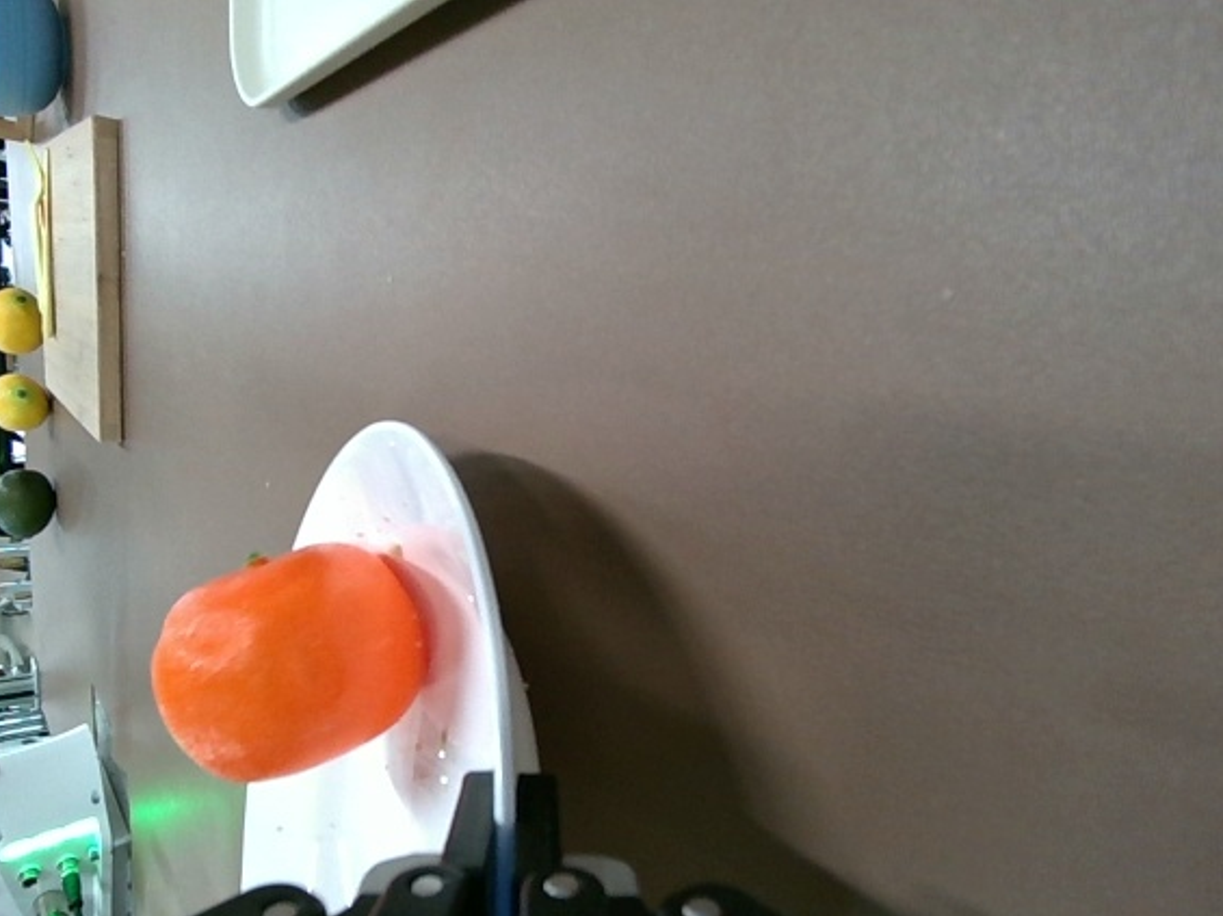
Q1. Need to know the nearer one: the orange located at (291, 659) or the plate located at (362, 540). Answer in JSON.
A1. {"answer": "orange"}

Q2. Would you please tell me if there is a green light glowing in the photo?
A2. Yes, there is.

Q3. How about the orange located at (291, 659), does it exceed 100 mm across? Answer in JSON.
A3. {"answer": false}

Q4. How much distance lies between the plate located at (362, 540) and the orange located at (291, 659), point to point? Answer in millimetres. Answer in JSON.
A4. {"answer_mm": 49}

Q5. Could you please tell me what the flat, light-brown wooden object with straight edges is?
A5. It is a wooden cutting board.

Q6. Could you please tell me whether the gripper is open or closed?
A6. Closed on a plate's rim.

